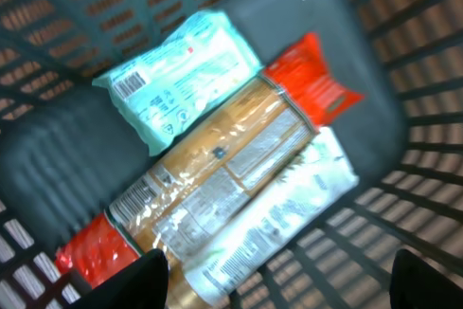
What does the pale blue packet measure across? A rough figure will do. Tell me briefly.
Something like 7 centimeters.

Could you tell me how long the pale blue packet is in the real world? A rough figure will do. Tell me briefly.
close to 12 centimeters

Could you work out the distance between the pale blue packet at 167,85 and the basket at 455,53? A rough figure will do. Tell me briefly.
About 24 centimeters apart.

